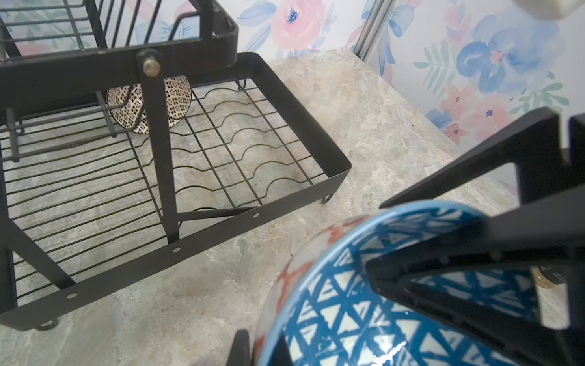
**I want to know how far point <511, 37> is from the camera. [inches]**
Around 22 in.

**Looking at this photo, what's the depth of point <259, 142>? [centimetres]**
Somewhere near 44 cm.

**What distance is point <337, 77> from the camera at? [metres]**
It's 0.65 m away.

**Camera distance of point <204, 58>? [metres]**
About 0.14 m from the camera.

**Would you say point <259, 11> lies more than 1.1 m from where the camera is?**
nope

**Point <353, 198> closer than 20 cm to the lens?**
nope

